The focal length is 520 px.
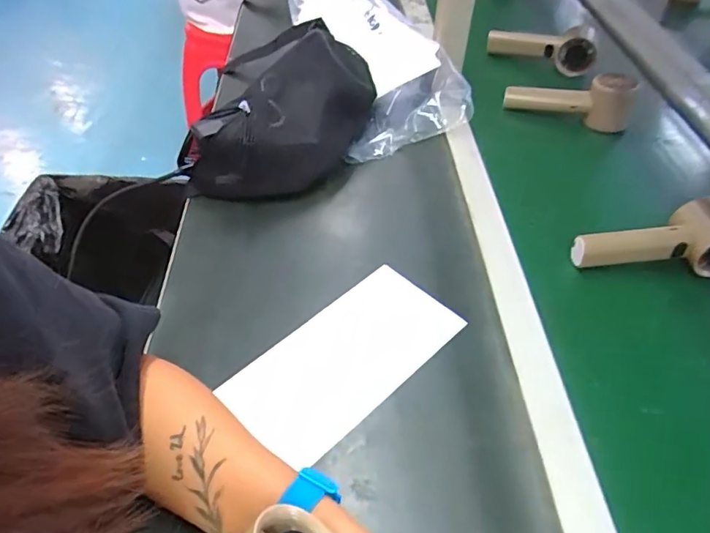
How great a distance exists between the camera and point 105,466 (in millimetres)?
221

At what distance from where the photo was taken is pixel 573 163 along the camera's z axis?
0.703 meters

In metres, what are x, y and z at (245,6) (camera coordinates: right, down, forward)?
(-0.207, -0.492, 0.980)

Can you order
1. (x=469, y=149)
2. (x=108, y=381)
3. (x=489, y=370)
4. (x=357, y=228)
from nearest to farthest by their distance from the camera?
(x=108, y=381) < (x=489, y=370) < (x=357, y=228) < (x=469, y=149)

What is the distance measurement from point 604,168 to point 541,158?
0.265 ft

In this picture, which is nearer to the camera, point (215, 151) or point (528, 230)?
point (215, 151)

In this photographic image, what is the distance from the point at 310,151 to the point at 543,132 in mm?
344

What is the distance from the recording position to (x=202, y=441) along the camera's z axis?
0.319m

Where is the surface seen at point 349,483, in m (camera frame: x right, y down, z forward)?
(-0.004, 0.152, 0.363)

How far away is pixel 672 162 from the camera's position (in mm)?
656

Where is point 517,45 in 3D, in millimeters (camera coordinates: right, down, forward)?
(247, -335, 789)

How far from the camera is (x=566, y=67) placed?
31.11 inches

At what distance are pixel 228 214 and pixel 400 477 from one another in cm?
33.2

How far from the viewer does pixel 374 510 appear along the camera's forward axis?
0.352 m

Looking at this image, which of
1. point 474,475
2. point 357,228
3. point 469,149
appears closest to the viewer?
point 474,475

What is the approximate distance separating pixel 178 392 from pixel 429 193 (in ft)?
1.141

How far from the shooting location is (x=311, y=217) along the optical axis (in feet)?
1.832

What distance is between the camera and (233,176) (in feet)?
1.839

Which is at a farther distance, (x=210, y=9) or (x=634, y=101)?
(x=210, y=9)

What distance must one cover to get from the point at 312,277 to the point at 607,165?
1.449 ft

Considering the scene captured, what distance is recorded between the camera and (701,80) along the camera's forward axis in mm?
753

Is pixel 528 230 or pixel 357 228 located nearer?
pixel 357 228

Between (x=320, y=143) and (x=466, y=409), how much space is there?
0.325 m
